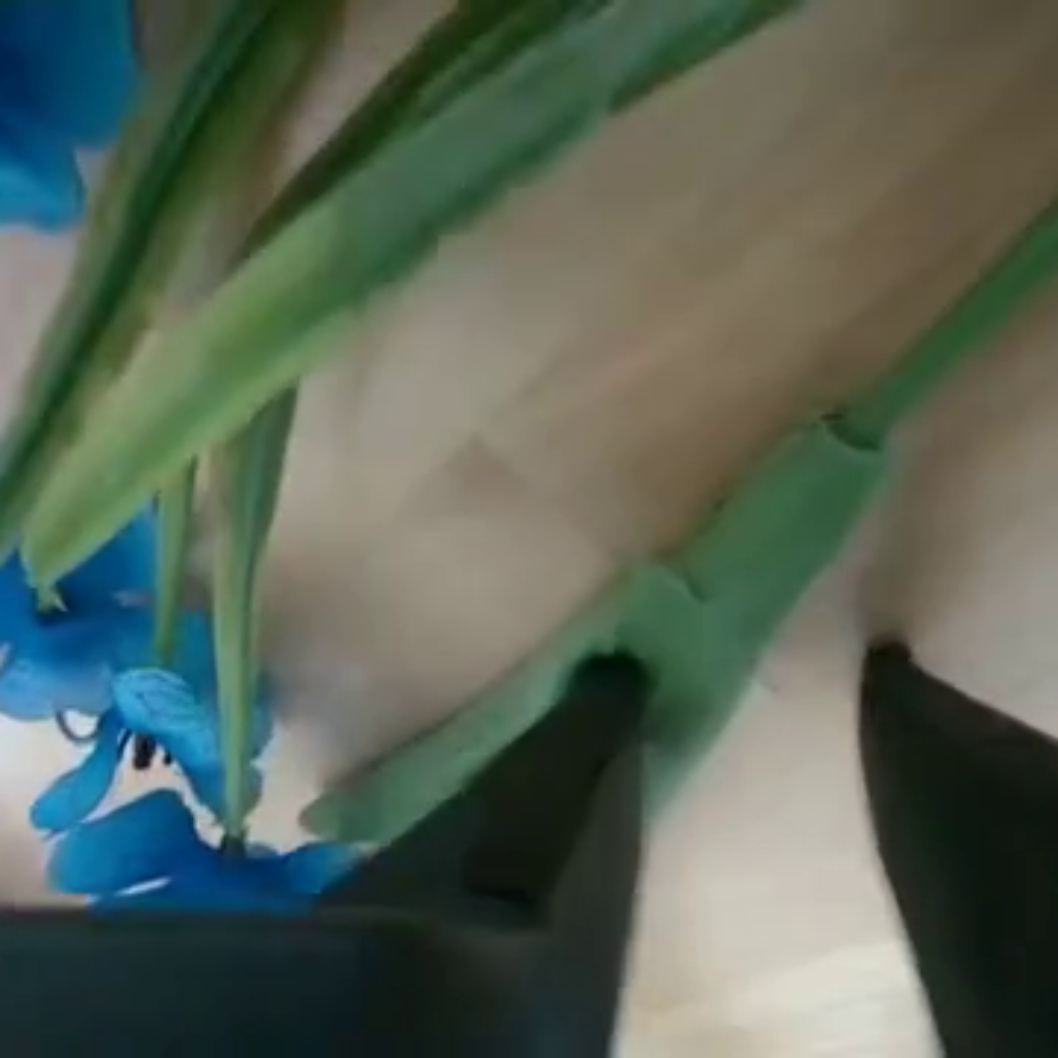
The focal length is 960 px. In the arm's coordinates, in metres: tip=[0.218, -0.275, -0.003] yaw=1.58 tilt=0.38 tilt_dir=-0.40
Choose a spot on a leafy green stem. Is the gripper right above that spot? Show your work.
Leafy green stem: pixel (721, 574)
Spot straight below the gripper: (745, 702)
Gap right in the image ≈ -0.003 m
Gap up in the image ≈ 0.020 m
Image right, in the arm's axes = (cos(yaw), sin(yaw)) = (cos(1.58), sin(1.58)) = (-0.009, 1.000)
Image up, in the arm's axes = (-sin(yaw), cos(yaw)) = (-1.000, -0.009)
Move = gap right * image right + gap up * image up = -0.003 * (-0.009, 1.000) + 0.020 * (-1.000, -0.009) = (-0.020, -0.003) m
Goal = tip + move = (0.218, -0.275) + (-0.020, -0.003) = (0.198, -0.278) m
Distance to move = sqrt((-0.020)^2 + (-0.003)^2) = 0.02022 m
Lined up (within 0.02 m)? 0.02022 >= 0.02, so no
